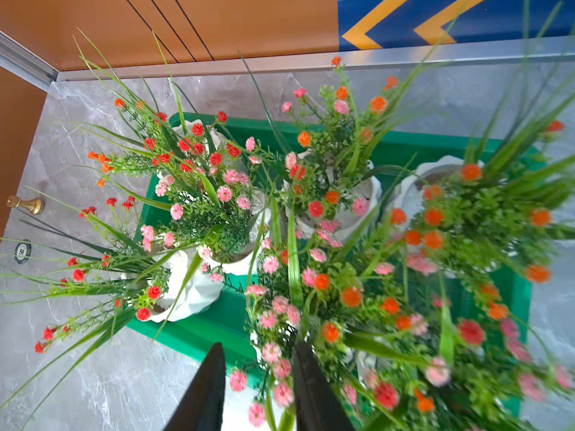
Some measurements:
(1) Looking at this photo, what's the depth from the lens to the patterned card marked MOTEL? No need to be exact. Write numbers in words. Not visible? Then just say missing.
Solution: missing
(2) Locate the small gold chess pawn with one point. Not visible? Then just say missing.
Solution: x=25, y=203
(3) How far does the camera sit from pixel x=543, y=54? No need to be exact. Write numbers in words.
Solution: Thirty centimetres.
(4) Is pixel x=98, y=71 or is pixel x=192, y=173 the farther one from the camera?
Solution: Pixel x=98, y=71.
